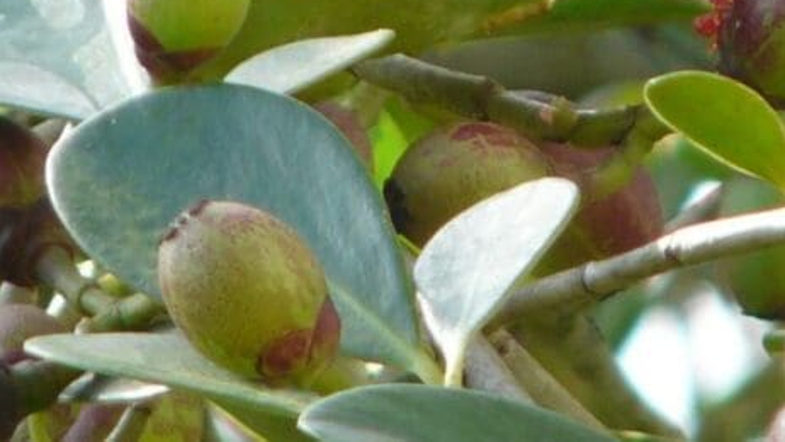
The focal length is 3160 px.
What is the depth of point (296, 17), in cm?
58.9
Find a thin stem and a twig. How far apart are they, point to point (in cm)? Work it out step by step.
Thin stem: at (505, 102), depth ≈ 51.9 cm
Twig: at (707, 252), depth ≈ 39.9 cm
Offset in the image plane ≈ 2.8 cm
Depth offset = 51.9 - 39.9 = 12.0 cm
Total distance = √(offset in the image plane² + depth offset²) = √(2.8² + 12.0²) = 12.3 cm
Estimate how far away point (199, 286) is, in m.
0.361
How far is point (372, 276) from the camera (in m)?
0.386
